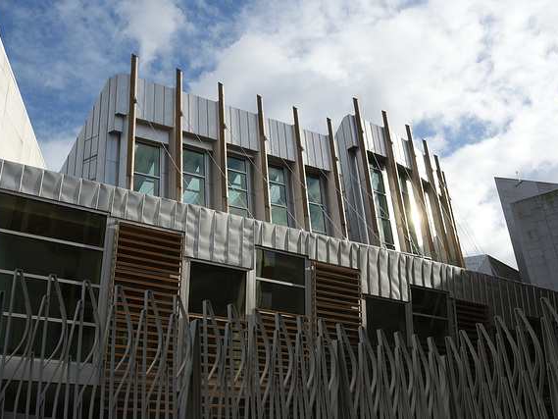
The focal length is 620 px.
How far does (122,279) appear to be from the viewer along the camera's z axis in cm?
1119

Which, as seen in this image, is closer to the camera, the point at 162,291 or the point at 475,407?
the point at 475,407

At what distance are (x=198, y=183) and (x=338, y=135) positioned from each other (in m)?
5.84

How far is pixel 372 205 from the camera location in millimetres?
18441

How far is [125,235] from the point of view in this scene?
11661 millimetres

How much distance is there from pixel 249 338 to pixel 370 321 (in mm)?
10701

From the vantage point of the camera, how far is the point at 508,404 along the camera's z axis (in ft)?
14.4

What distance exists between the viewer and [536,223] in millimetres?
25064

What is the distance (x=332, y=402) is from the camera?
167 inches

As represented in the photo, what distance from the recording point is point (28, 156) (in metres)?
13.3

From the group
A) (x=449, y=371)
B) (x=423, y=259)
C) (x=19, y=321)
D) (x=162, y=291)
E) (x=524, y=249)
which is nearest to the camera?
(x=449, y=371)

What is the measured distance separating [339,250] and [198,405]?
1098cm

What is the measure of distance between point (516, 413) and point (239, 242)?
30.3ft

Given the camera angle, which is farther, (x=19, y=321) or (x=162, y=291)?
(x=162, y=291)

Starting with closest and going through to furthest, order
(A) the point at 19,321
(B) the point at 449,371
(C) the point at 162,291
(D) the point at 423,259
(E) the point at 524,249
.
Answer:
(B) the point at 449,371
(A) the point at 19,321
(C) the point at 162,291
(D) the point at 423,259
(E) the point at 524,249

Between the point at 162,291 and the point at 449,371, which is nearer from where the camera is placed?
the point at 449,371

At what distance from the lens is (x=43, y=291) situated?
10515 millimetres

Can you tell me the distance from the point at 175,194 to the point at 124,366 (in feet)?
16.3

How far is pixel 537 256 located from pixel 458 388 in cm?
2226

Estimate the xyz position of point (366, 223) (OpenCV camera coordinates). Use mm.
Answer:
(2600, 409, 18423)

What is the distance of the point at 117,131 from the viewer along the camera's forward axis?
15.6 metres

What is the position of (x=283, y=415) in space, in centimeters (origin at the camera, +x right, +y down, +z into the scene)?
(3, 137, 411)

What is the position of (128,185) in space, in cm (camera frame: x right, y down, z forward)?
(-343, -54, 1408)
